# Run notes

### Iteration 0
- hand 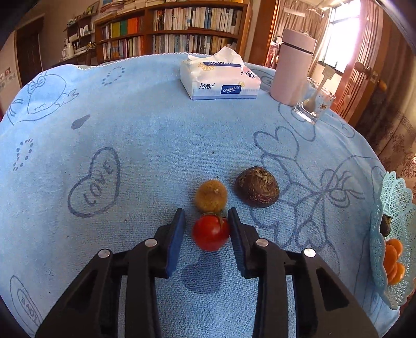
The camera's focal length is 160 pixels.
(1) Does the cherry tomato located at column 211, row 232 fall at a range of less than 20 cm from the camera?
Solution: Yep.

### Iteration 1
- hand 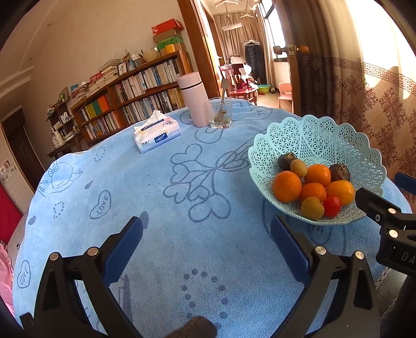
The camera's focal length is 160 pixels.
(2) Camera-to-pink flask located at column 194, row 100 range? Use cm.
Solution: Depth: 40 cm.
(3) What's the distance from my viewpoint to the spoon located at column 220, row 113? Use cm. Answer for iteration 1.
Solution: It's 40 cm away.
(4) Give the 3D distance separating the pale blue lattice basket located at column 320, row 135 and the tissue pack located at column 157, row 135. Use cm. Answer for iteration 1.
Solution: Close to 38 cm.
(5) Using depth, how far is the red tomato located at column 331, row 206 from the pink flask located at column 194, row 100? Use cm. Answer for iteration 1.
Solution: ~39 cm
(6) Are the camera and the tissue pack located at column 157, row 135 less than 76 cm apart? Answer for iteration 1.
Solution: Yep.
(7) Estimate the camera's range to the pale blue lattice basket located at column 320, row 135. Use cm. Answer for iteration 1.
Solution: The pale blue lattice basket located at column 320, row 135 sits about 23 cm away.
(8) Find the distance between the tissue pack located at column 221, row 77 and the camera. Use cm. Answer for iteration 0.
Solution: Roughly 21 cm.
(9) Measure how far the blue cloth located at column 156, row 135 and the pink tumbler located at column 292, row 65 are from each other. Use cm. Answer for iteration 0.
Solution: Looks like 26 cm.
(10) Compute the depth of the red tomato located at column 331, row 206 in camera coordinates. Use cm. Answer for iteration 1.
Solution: Estimated at 14 cm.
